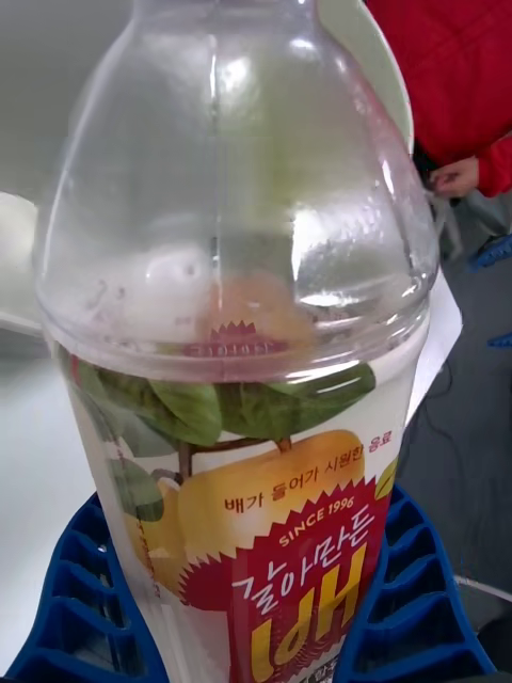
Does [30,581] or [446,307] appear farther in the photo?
[446,307]

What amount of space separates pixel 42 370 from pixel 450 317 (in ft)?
2.720

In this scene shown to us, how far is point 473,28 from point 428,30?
0.078 meters

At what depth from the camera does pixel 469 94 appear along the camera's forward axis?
2.755 feet

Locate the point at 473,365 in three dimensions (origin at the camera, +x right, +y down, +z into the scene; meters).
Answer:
(1.272, 0.127, 2.426)

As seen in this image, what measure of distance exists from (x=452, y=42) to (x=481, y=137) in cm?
19.6

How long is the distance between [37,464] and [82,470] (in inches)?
1.60

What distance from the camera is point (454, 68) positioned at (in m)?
0.819

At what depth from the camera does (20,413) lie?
0.376m

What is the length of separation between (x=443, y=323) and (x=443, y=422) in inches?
58.44

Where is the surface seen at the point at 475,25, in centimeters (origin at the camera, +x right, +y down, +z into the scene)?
(40.8, -58.9, 76.9)

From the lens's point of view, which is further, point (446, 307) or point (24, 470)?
point (446, 307)

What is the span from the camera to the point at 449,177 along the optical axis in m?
0.898

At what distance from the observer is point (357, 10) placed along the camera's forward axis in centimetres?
41.7

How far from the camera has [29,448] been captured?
0.375m

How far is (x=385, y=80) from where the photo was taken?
0.452 m

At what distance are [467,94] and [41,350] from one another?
0.928m

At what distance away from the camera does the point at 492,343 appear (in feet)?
8.464

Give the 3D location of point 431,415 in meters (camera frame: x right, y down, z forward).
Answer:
(0.909, 0.369, 2.143)

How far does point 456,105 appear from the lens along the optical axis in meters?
0.859
